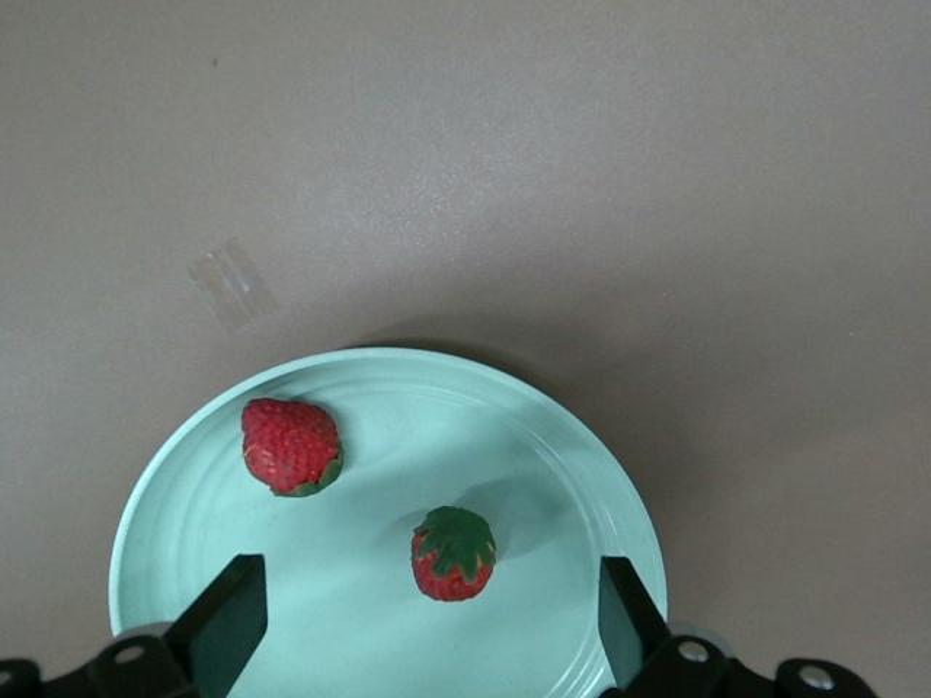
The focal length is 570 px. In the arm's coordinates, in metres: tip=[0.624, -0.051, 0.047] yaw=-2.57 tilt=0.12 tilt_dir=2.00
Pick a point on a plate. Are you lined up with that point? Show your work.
Plate: pixel (438, 428)
Where the gripper would land: (444, 492)
Error right in the picture ≈ -0.002 m
Error up in the picture ≈ 0.025 m
Picture right, in the arm's axes = (cos(yaw), sin(yaw)) = (cos(-2.57), sin(-2.57)) = (-0.841, -0.541)
Picture up, in the arm's axes = (-sin(yaw), cos(yaw)) = (0.541, -0.841)
Move = error right · picture right + error up · picture up = -0.002 · (-0.841, -0.541) + 0.025 · (0.541, -0.841) = (0.015, -0.020) m
Target = tip + move = (0.624, -0.051) + (0.015, -0.020) = (0.639, -0.071) m
Distance to move = √(0.015² + (-0.020)²) = 0.025 m
Lined up (within 0.02 m)? 0.025 ≥ 0.02, so no
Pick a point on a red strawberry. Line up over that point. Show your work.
Red strawberry: pixel (293, 450)
Where the gripper would land: (444, 492)
Error right in the picture ≈ -0.047 m
Error up in the picture ≈ 0.028 m
Picture right, in the arm's axes = (cos(yaw), sin(yaw)) = (cos(-2.57), sin(-2.57)) = (-0.841, -0.541)
Picture up, in the arm's axes = (-sin(yaw), cos(yaw)) = (0.541, -0.841)
Move = error right · picture right + error up · picture up = -0.047 · (-0.841, -0.541) + 0.028 · (0.541, -0.841) = (0.055, 0.002) m
Target = tip + move = (0.624, -0.051) + (0.055, 0.002) = (0.679, -0.049) m
Distance to move = √(0.055² + 0.002²) = 0.055 m
Already lined up (within 0.02 m)? 0.055 ≥ 0.02, so no
